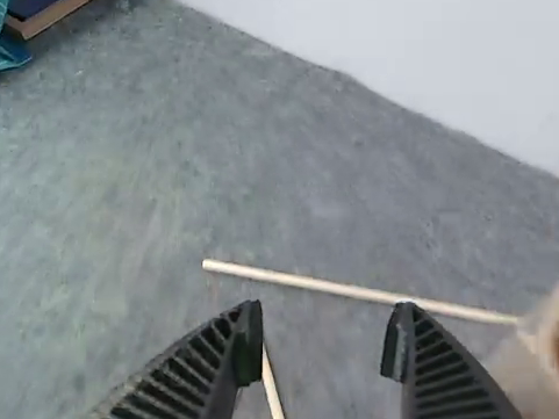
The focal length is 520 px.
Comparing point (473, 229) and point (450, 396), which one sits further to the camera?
point (473, 229)

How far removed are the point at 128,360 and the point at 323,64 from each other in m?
0.256

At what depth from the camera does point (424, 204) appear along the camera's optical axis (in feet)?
1.122

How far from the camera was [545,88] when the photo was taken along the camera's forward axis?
1.007 ft

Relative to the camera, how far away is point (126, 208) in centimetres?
34.7

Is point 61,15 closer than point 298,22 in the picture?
No

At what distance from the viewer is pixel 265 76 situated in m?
0.410

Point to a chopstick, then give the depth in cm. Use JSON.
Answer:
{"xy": [352, 287], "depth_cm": 31.2}

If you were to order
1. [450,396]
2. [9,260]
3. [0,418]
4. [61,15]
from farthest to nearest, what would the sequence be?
[61,15]
[9,260]
[0,418]
[450,396]

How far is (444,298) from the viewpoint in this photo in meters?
0.306

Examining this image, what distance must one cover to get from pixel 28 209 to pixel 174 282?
0.370 ft

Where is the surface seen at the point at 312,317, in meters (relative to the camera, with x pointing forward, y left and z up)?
(0.303, -0.019, -0.063)

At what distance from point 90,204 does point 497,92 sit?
0.893 ft

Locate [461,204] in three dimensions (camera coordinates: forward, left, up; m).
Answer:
(0.341, -0.121, 0.003)

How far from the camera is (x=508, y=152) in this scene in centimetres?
36.1

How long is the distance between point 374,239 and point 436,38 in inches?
5.19

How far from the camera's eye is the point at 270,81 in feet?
1.333

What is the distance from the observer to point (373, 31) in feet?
1.163
